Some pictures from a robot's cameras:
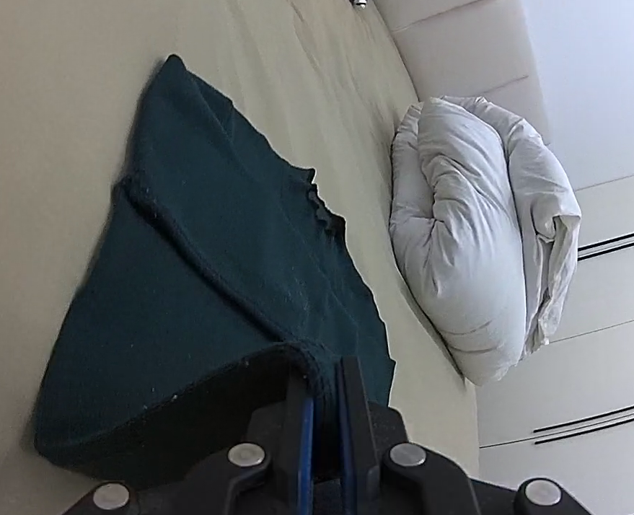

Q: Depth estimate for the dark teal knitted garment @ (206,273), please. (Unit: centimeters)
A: About 30.9 cm
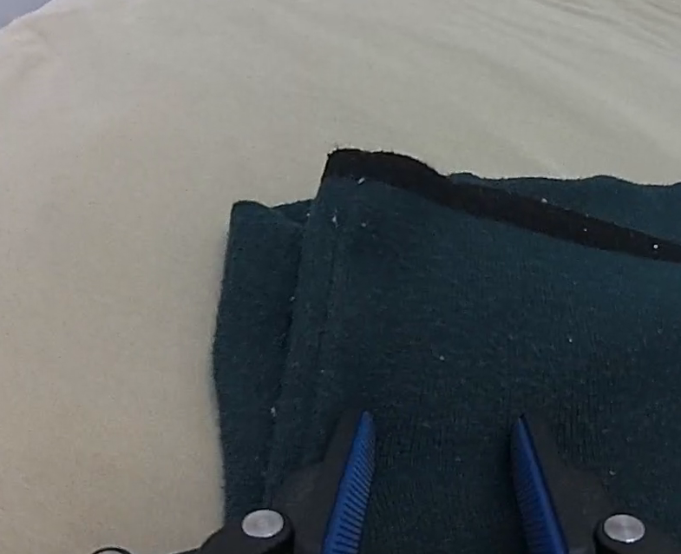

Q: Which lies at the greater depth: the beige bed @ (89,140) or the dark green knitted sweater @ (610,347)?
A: The beige bed
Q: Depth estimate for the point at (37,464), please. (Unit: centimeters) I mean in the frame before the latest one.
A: About 16.8 cm
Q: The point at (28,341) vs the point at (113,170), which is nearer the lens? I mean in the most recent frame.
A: The point at (28,341)
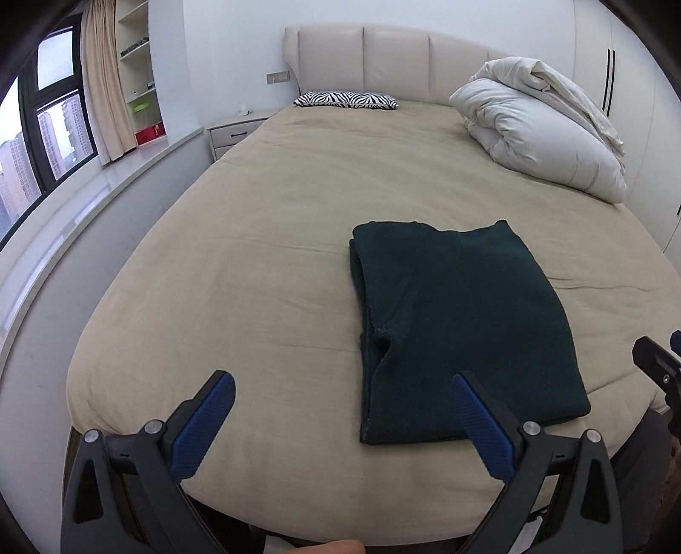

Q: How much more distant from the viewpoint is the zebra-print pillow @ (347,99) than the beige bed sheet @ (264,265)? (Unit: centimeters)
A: About 86.3 cm
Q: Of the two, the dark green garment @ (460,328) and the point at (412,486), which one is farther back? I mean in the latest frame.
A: The dark green garment @ (460,328)
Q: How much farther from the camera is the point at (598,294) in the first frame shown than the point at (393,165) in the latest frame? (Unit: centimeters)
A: 145.0 cm
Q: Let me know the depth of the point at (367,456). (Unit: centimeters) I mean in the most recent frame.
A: About 17.1 cm
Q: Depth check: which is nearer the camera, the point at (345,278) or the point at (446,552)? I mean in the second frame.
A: The point at (446,552)
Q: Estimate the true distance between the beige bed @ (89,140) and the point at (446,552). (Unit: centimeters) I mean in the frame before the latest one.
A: About 20.7 cm
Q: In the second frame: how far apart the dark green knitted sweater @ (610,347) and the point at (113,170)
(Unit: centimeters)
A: About 18.8 cm
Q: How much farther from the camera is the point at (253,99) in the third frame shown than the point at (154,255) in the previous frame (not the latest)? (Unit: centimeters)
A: 138.2 cm
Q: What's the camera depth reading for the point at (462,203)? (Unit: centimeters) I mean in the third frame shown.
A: About 41.5 cm
